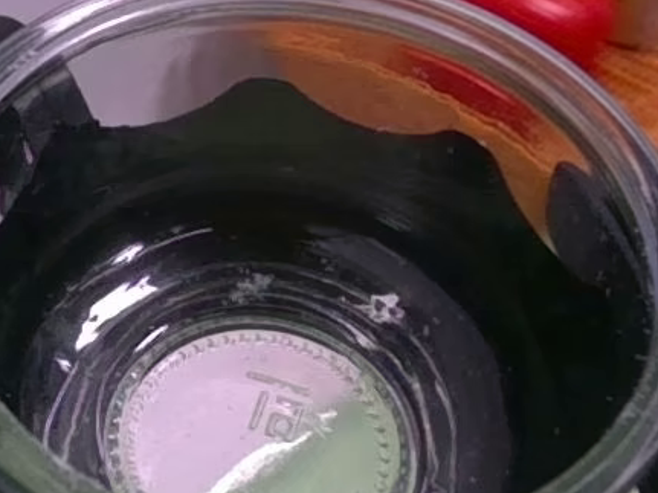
[INFO] line length the surface at 254,309 to the surface at 70,418: 3 cm.
[INFO] line length the surface at 408,280 to the surface at 125,324: 4 cm.
[INFO] line length the surface at 335,38 to the surface at 190,302: 4 cm.
[INFO] measured depth of the surface at 70,418: 12 cm.
